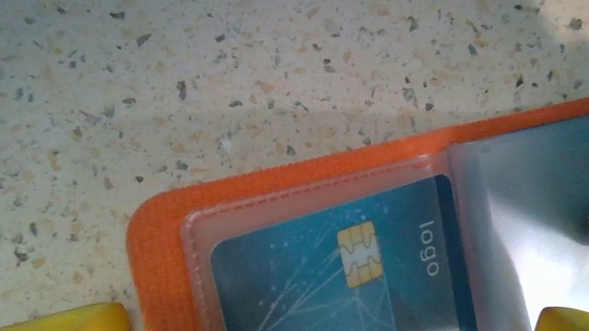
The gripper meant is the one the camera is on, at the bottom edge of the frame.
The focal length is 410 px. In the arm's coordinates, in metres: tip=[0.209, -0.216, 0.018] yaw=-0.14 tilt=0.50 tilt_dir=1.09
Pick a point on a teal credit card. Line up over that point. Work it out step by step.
Teal credit card: at (336, 284)
Going straight down, the gripper lands at: (330, 328)
Gap right in the image ~ 0.001 m
Gap up in the image ~ 0.010 m
Image right, in the arm's axes = (cos(yaw), sin(yaw)) = (cos(-0.14), sin(-0.14)) = (0.990, -0.140)
Image up, in the arm's axes = (-sin(yaw), cos(yaw)) = (0.140, 0.990)
Move = gap right * image right + gap up * image up = 0.001 * (0.990, -0.140) + 0.010 * (0.140, 0.990) = (0.002, 0.010) m
New position = tip + move = (0.209, -0.216) + (0.002, 0.010) = (0.211, -0.206) m
Length of the move = sqrt(0.002**2 + 0.010**2) = 0.010 m
Lined up before moving (within 0.02 m)? 0.010 < 0.02, so yes
